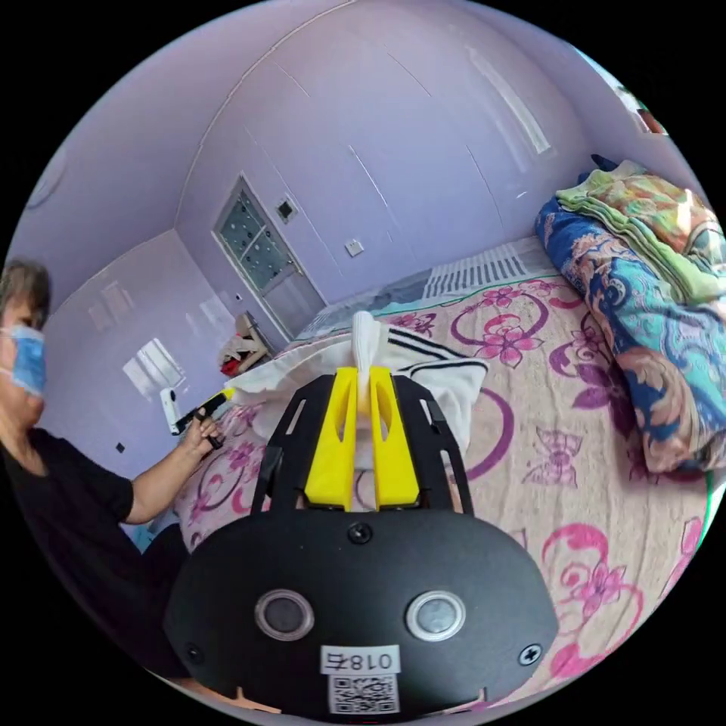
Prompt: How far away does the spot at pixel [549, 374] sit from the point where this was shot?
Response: 0.264 metres

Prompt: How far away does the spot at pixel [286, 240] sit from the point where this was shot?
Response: 1.356 metres

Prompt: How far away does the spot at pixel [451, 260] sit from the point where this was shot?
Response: 1.019 metres

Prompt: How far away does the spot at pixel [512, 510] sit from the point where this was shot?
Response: 0.170 metres

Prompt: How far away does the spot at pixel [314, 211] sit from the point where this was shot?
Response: 1.127 metres

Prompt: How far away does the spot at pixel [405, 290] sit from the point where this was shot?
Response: 0.957 metres

